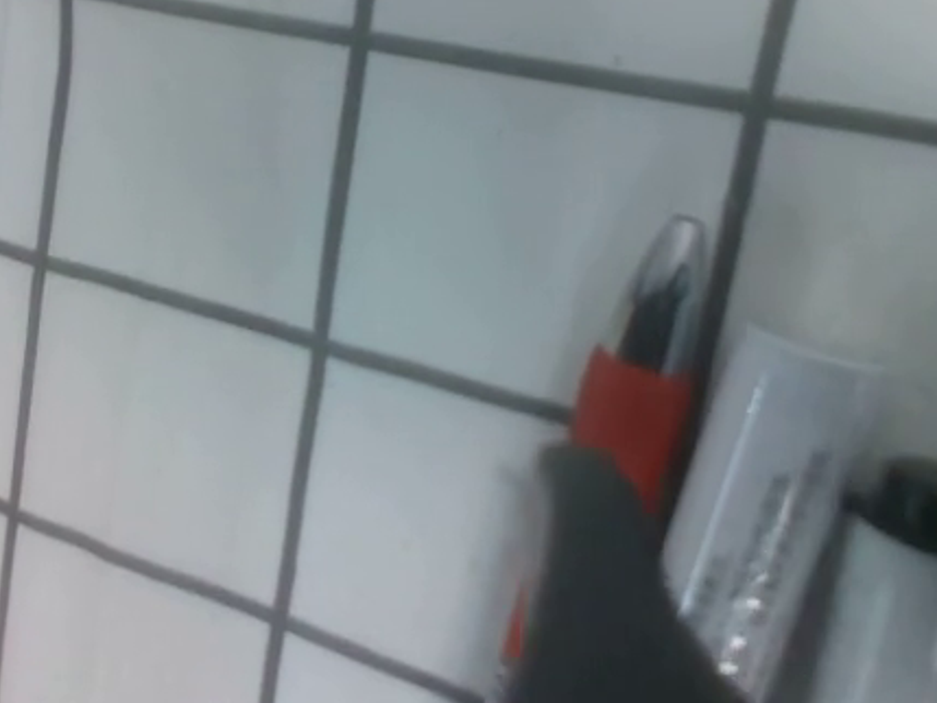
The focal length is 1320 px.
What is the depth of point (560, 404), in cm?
15.9
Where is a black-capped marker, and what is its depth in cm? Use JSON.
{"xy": [920, 623], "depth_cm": 14.2}
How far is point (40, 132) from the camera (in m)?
0.195
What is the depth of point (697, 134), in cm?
14.8
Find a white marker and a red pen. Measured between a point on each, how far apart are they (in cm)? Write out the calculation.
White marker: pixel (765, 470), depth ~ 14.2 cm
Red pen: pixel (630, 383), depth ~ 14.6 cm
Offset in the image plane ~ 1.6 cm
Depth offset = 14.6 - 14.2 = 0.4 cm
Distance = sqrt(offset in the image plane**2 + depth offset**2) = sqrt(1.6**2 + 0.4**2) = 1.6 cm
